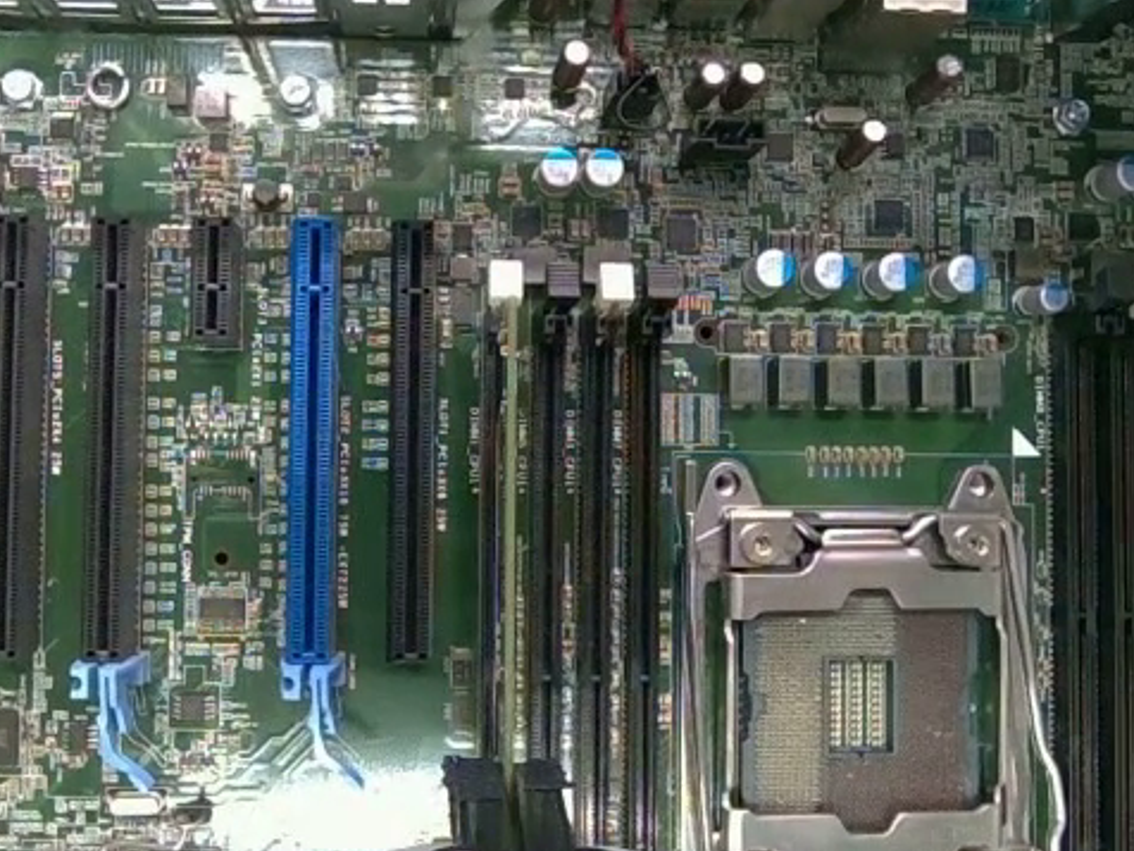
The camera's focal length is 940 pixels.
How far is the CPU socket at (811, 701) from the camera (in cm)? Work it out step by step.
Physical size ≈ 7.8 cm
Endpoints: (677, 698), (1039, 708)
Size in the image = sqrt((1039 - 677)^2 + (708 - 698)^2) = 362 px
Depth = focal length * physical size / size in the image = 940 * 7.8 / 362 = 20.3 cm
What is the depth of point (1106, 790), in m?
0.20
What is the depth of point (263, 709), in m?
0.20
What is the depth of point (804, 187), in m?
0.20
